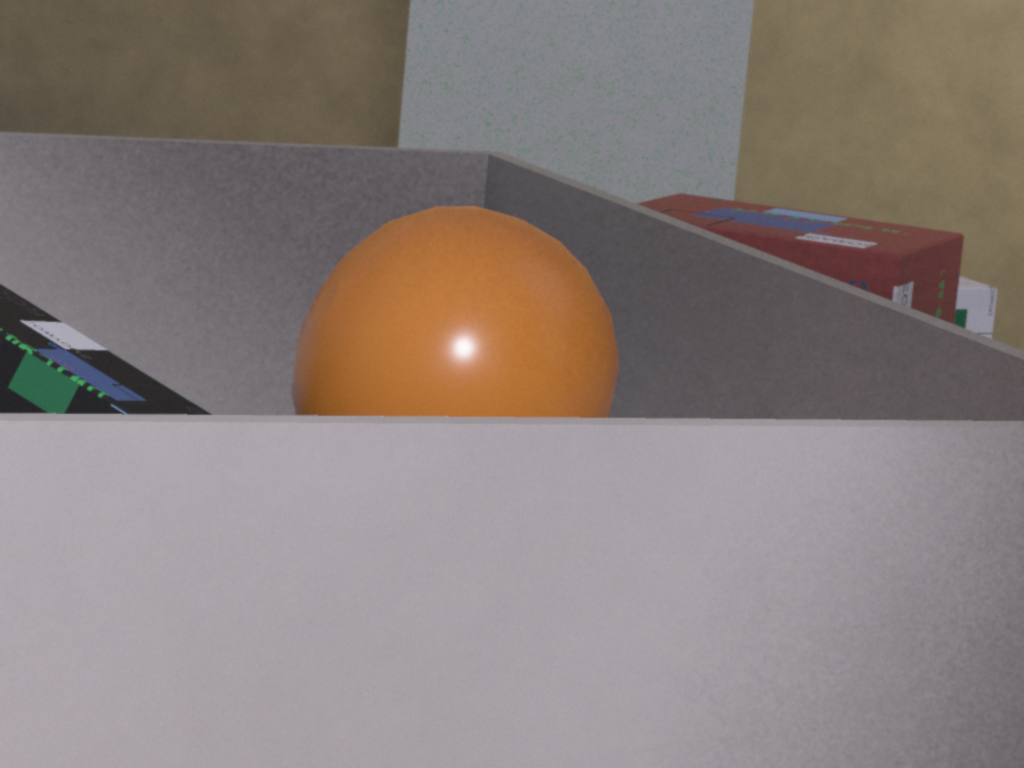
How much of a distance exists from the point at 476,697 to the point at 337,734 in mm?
27

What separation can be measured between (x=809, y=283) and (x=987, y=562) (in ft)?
0.578

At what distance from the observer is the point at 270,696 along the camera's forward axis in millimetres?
622

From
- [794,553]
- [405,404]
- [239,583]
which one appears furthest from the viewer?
[405,404]

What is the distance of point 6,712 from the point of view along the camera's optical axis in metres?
0.604

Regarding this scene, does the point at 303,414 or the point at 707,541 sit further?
the point at 303,414

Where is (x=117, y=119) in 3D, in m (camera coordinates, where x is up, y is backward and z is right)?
(0.295, -3.913, -0.440)

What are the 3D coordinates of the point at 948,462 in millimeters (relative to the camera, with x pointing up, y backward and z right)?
(-15, -666, 83)

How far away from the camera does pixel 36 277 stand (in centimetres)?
98.0

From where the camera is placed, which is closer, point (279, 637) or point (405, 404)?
point (279, 637)

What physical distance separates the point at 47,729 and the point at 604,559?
107 mm

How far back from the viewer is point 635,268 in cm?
93.0

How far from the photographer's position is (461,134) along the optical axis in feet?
8.944

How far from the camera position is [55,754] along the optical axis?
0.609 metres

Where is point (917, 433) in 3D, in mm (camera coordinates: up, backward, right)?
(-9, -662, 76)

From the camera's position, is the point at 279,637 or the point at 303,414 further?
the point at 303,414

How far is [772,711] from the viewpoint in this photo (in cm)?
66.2

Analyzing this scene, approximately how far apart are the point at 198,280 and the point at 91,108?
9.699 feet

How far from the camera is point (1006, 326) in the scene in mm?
3753

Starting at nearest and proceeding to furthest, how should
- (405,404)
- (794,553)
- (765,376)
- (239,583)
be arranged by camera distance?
(239,583) → (794,553) → (405,404) → (765,376)

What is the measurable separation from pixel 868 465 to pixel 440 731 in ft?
0.314

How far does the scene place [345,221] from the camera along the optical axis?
3.318 feet

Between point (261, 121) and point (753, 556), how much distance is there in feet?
10.689
